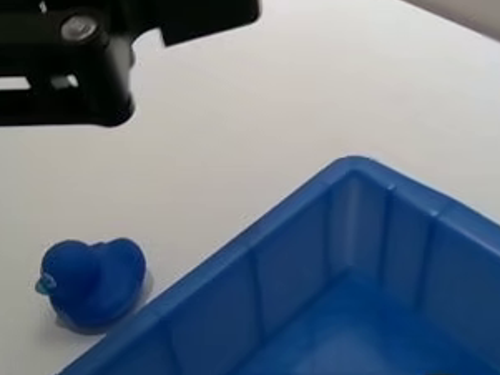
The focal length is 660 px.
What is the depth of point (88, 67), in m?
0.110
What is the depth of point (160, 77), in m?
0.470
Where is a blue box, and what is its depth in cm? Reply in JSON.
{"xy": [281, 360], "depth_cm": 30.7}
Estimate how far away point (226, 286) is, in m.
0.265
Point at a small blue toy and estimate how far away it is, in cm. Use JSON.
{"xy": [93, 282], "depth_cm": 31.4}
